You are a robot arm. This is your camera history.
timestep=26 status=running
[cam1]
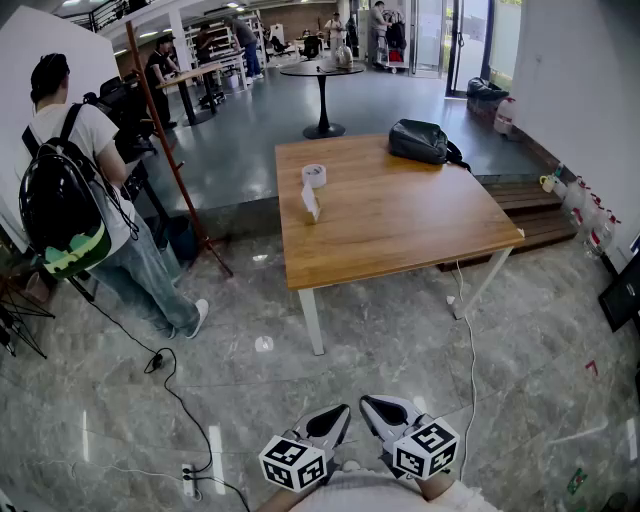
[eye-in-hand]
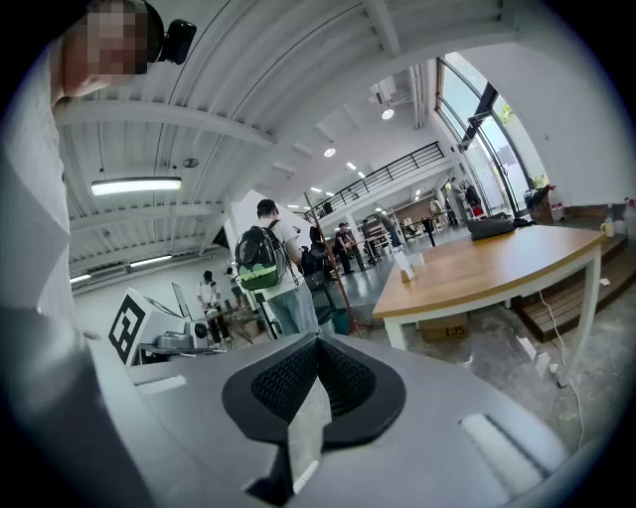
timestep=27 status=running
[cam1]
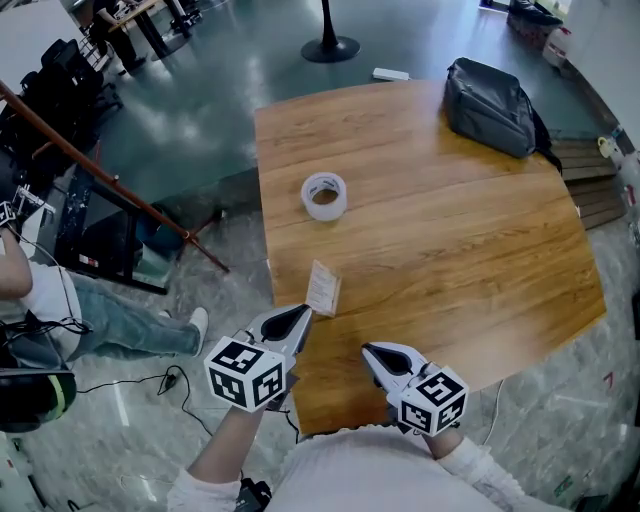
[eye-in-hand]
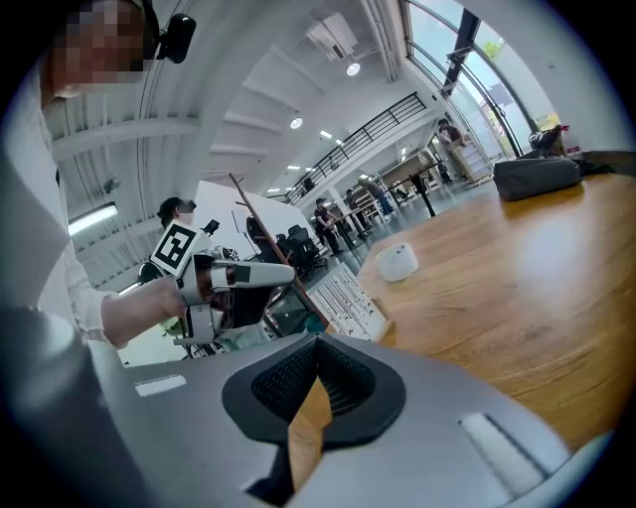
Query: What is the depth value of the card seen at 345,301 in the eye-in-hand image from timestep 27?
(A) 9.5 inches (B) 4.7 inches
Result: A
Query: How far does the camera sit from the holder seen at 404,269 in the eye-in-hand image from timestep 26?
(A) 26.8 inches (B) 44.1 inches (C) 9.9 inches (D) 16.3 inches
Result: A
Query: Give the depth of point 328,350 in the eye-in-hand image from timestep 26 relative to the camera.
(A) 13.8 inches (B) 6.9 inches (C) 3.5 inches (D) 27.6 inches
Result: C
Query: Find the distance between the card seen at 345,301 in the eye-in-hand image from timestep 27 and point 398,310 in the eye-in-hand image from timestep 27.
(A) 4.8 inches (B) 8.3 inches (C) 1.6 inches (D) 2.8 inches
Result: A
